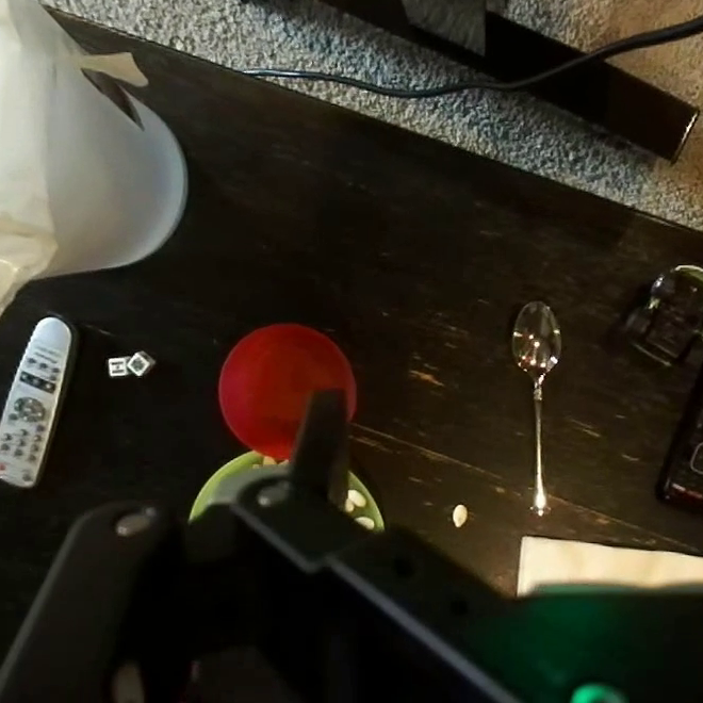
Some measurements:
Q1. will need to grip the white remote, how wide is it
[mm]
A1. 51 millimetres

Q2. How far is the red bowl from where the picture was taken? [mm]
A2. 714 millimetres

Q3. Compute the depth of the table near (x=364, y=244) in camera coordinates. [mm]
A3. 706 millimetres

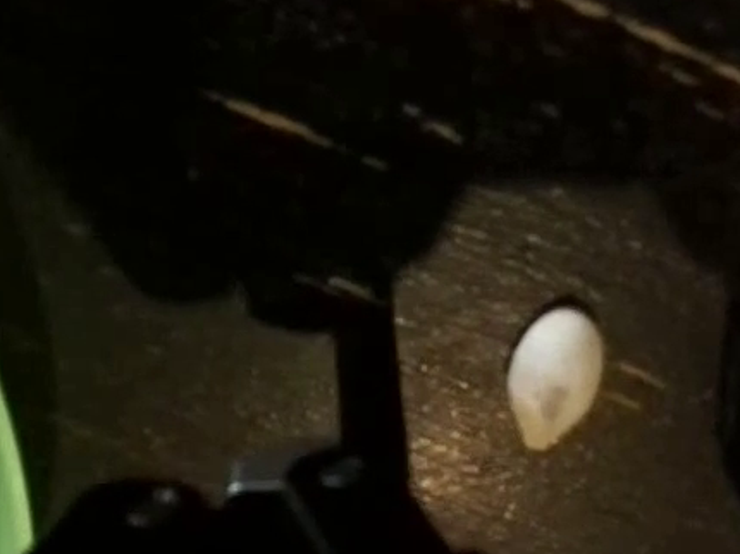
Q4. will need to grip the seed, how wide is it
[mm]
A4. 13 millimetres

Q5. How far is the seed from where the picture was taken? [mm]
A5. 172 millimetres

